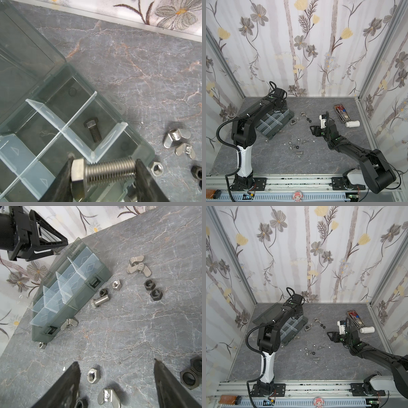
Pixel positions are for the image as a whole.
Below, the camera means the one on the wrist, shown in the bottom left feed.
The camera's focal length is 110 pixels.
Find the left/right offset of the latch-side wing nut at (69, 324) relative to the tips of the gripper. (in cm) Left: 13.3 centimeters
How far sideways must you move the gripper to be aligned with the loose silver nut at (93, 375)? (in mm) Left: 44 millimeters
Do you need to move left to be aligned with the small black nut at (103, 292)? Yep
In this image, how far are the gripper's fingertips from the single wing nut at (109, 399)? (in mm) 138 millimeters
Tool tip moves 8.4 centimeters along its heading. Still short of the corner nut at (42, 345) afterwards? Yep
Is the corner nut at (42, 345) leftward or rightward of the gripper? Left
